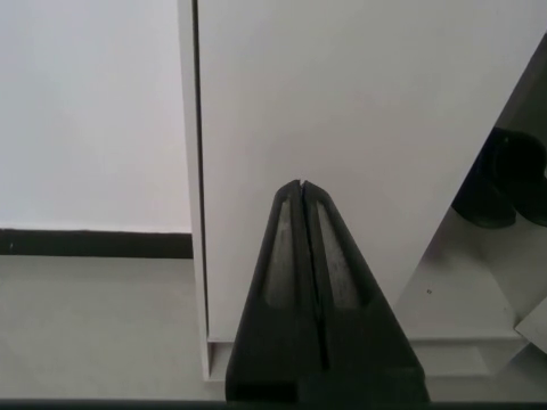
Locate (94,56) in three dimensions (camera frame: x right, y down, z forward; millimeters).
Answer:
(-218, -181, 453)

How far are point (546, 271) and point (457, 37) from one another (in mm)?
393

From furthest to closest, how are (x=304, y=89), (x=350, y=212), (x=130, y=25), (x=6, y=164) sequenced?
(x=6, y=164), (x=130, y=25), (x=350, y=212), (x=304, y=89)

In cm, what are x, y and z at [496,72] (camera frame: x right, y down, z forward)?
(14.0, -8.3, 23.5)

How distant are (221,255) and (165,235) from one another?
0.35 metres

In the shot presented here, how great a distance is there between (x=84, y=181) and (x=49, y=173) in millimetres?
50

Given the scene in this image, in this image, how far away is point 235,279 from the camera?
34.6 cm

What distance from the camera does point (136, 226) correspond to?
2.065ft

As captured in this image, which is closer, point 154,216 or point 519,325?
point 519,325

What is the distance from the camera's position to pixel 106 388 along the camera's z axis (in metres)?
0.51

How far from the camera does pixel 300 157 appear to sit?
0.858 ft

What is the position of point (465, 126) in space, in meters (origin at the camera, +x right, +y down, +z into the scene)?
(0.133, -0.054, 0.261)

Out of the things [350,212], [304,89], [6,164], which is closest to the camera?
[304,89]

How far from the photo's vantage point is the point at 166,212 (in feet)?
2.02

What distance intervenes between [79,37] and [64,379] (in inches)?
17.83

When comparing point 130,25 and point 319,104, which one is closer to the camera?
point 319,104

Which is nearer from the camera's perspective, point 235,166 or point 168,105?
point 235,166

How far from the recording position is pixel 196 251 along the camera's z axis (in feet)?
1.03

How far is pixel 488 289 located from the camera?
55.1 cm

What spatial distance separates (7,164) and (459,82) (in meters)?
0.59

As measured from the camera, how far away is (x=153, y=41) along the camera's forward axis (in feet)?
1.46

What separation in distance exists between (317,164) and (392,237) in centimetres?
11.3

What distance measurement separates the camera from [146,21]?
0.43 metres
